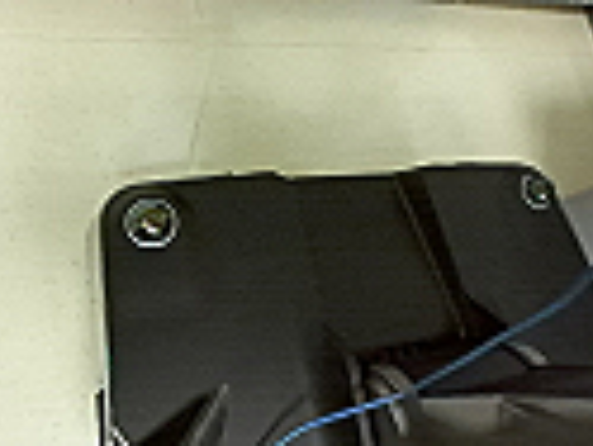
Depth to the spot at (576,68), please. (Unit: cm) 124.6
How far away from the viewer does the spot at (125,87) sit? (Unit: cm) 79.2
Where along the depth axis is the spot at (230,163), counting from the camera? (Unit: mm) 820
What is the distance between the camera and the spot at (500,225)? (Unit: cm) 59.8
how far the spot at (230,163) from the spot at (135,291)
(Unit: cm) 43.1
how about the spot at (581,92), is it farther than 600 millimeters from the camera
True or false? true
